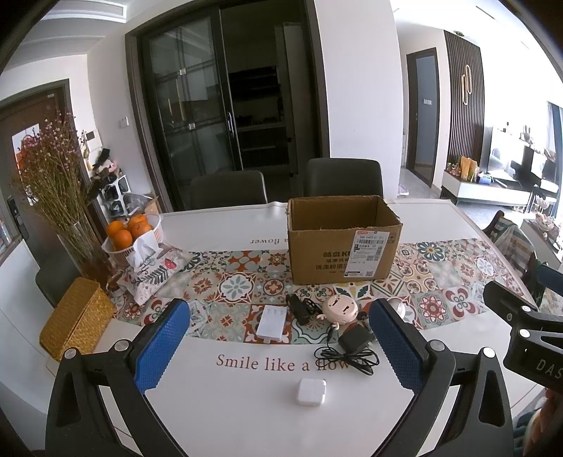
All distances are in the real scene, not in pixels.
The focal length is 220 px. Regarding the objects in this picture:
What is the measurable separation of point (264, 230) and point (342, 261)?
33.4 centimetres

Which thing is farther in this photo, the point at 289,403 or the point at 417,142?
the point at 417,142

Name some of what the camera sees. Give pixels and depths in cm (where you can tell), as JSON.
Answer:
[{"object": "tissue pouch", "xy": [151, 271], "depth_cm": 50.8}, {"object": "woven yellow box", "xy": [76, 322]}, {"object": "white flat box", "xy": [271, 321], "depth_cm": 41.1}, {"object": "pink round toy", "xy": [340, 309], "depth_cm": 39.0}, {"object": "open cardboard box", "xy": [343, 243], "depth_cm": 41.7}, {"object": "white charger cube", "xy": [311, 391], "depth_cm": 27.4}]

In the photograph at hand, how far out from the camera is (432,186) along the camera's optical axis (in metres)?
2.526

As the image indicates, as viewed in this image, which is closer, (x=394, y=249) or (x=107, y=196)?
(x=394, y=249)

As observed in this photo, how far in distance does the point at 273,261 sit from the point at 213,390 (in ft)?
1.190

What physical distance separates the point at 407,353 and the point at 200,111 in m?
1.917

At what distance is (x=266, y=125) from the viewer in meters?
2.933

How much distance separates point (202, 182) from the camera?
93.7 cm

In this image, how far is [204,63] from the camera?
120.9cm

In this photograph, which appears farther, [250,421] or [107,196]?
[107,196]

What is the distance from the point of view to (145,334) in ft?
0.238

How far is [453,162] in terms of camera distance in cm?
202.3

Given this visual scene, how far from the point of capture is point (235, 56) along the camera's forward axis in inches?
76.26

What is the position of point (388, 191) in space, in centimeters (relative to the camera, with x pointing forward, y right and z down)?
(165.3, 93.1, -40.8)

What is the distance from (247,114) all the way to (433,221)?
9.850 feet

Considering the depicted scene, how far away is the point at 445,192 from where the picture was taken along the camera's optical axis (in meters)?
2.198

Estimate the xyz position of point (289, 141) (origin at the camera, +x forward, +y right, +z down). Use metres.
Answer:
(1.726, 0.085, -0.839)
